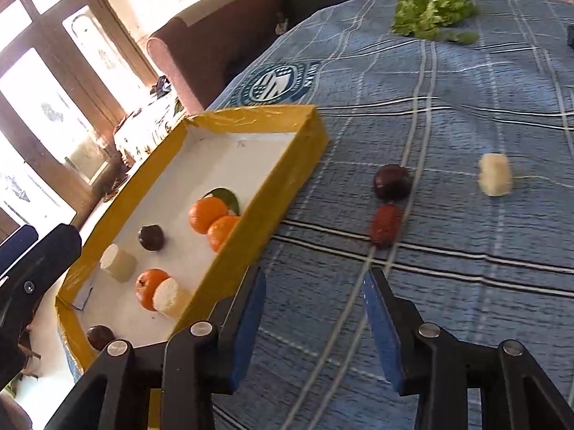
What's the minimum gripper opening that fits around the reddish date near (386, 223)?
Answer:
1.9 cm, roughly.
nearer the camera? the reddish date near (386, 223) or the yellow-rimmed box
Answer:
The reddish date is nearer the lens.
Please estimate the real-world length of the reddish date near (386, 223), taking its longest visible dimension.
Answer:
Roughly 2.9 cm at its longest.
